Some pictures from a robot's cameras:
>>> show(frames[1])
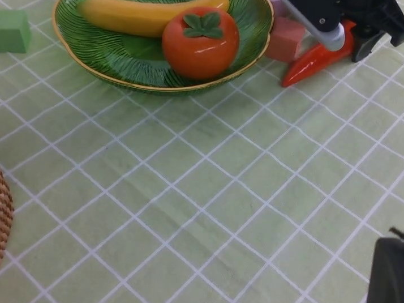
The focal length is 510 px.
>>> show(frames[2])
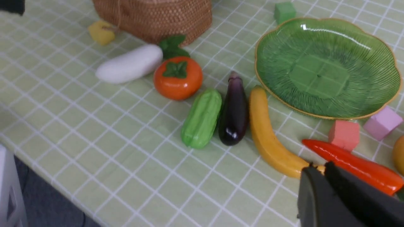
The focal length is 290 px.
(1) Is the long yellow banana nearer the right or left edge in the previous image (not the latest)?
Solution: left
